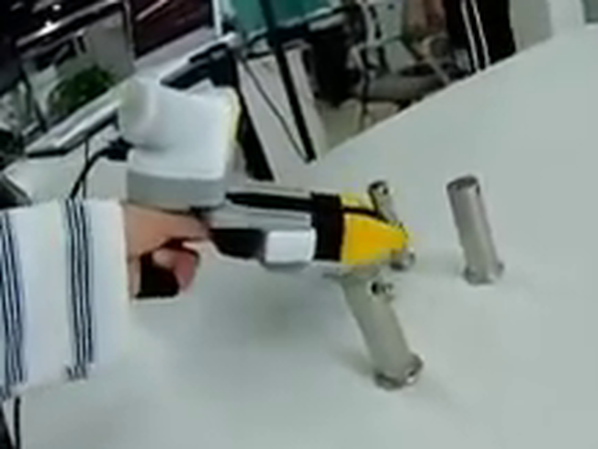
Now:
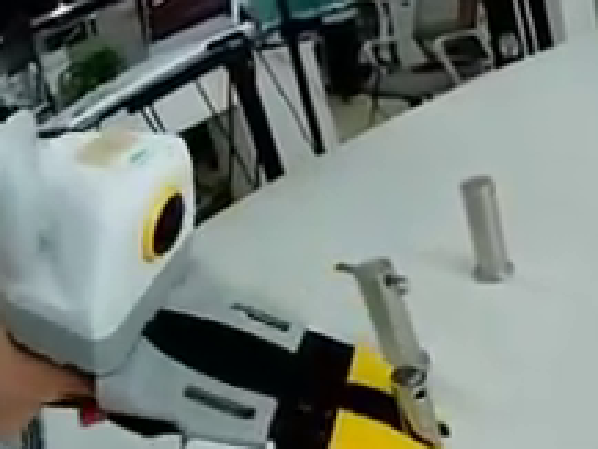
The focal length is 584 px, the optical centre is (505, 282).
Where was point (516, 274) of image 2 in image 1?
[506, 274]
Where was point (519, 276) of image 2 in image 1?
[509, 277]
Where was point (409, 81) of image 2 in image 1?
[398, 84]
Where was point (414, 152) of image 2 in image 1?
[401, 155]
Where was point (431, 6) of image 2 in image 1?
[416, 9]
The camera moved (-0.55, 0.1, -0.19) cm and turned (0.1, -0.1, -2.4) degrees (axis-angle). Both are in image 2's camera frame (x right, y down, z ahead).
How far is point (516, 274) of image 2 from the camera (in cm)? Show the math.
In image 1: (506, 274)
Lens distortion: small
With the camera's turn undone = (506, 274) rotated by (-0.1, 0.1, 2.4) degrees = (507, 275)
Disparity in x = 507 - 516 = -9 px, too small to triangulate
Depth ≈ 37.6 cm
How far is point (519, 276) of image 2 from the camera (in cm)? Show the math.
In image 1: (509, 277)
Lens distortion: small
With the camera's turn undone = (509, 277) rotated by (-0.1, 0.1, 2.4) degrees = (510, 278)
Disparity in x = 510 - 519 = -9 px, too small to triangulate
Depth ≈ 37.3 cm
